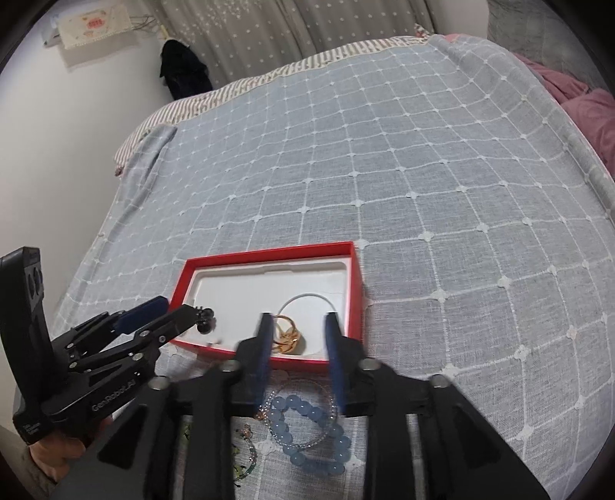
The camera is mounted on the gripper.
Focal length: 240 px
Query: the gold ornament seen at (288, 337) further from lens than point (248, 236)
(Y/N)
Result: N.
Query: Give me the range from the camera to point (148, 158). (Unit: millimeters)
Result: 733 millimeters.
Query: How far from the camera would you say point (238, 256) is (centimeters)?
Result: 21.8 centimeters.
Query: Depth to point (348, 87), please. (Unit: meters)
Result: 0.502 meters.
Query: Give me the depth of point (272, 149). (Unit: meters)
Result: 0.506 meters.
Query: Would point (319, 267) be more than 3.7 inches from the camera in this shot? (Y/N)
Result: Y.
